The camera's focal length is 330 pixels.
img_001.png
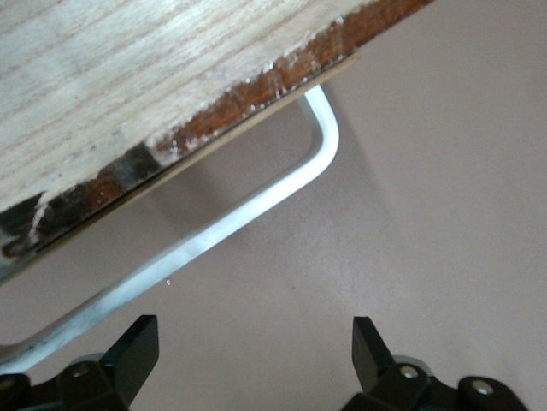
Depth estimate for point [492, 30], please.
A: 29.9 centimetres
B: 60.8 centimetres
A: 29.9 centimetres
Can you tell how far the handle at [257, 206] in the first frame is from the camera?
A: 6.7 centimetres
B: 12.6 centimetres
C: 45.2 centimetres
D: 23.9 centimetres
B: 12.6 centimetres
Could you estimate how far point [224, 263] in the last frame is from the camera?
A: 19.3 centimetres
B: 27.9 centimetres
B: 27.9 centimetres
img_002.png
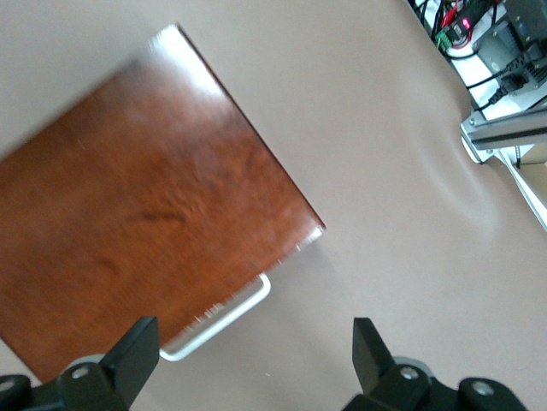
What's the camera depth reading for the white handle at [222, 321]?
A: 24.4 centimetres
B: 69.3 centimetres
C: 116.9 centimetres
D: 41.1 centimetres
D: 41.1 centimetres
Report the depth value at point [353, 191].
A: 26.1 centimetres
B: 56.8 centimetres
B: 56.8 centimetres
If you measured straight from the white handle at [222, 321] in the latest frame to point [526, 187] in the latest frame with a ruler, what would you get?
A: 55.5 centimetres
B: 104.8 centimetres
A: 55.5 centimetres
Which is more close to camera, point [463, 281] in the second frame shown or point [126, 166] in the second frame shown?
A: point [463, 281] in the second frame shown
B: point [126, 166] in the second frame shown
B: point [126, 166] in the second frame shown
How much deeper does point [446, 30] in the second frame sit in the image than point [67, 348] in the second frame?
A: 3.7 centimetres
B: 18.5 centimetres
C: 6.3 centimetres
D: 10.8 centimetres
B: 18.5 centimetres
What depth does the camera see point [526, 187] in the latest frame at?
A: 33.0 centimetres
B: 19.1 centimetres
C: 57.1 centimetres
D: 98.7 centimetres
C: 57.1 centimetres
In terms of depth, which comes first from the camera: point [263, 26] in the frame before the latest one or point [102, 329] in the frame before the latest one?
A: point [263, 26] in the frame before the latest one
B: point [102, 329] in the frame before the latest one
A: point [263, 26] in the frame before the latest one
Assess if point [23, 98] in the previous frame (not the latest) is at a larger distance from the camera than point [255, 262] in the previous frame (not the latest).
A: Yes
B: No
B: No
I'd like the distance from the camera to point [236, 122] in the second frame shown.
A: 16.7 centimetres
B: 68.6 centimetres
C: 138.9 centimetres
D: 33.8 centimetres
D: 33.8 centimetres
